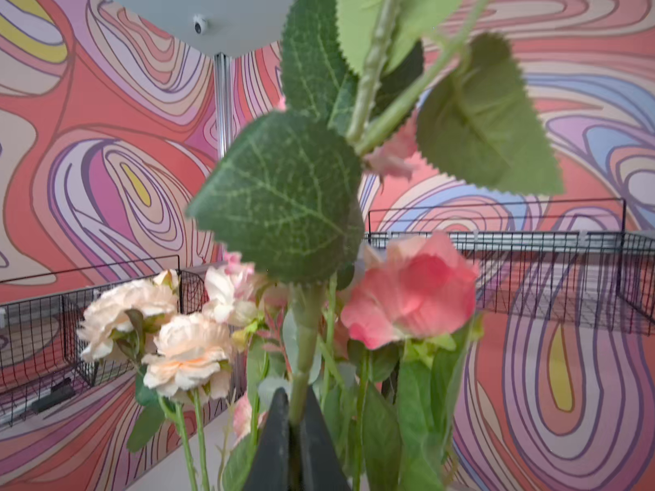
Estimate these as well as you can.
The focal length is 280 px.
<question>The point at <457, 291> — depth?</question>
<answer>Roughly 15cm.</answer>
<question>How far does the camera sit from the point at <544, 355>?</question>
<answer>Roughly 54cm.</answer>
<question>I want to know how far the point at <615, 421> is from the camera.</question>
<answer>Roughly 50cm.</answer>
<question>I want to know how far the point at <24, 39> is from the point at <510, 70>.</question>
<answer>Roughly 70cm.</answer>
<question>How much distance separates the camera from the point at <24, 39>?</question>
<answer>Roughly 39cm.</answer>
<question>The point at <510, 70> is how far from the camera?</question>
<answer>Roughly 7cm.</answer>
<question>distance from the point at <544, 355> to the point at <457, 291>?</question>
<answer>Roughly 51cm.</answer>
